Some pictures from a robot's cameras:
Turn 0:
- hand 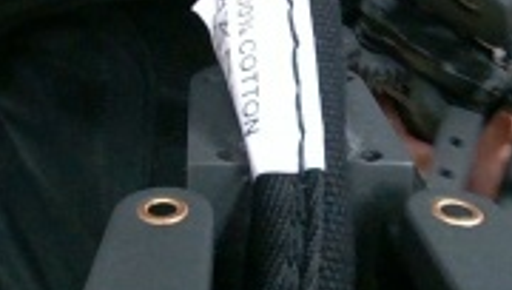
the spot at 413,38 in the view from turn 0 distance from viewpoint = 191 millimetres
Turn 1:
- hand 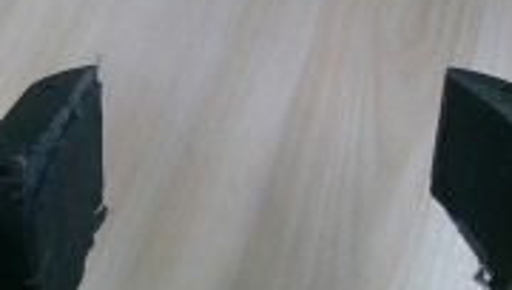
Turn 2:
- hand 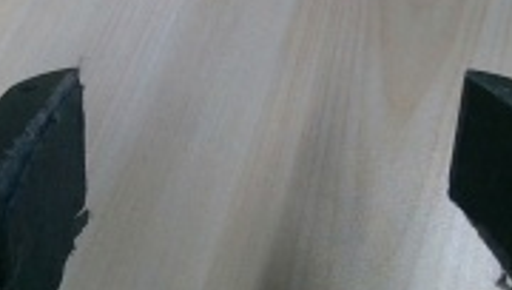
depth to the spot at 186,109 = 172 millimetres
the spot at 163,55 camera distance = 179 millimetres
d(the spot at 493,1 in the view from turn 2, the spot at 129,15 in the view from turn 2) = 112 millimetres
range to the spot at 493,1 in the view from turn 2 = 191 millimetres
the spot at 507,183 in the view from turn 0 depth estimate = 171 millimetres
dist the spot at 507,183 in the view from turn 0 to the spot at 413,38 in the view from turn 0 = 51 millimetres
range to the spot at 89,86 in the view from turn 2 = 174 millimetres
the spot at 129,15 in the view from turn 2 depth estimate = 185 millimetres
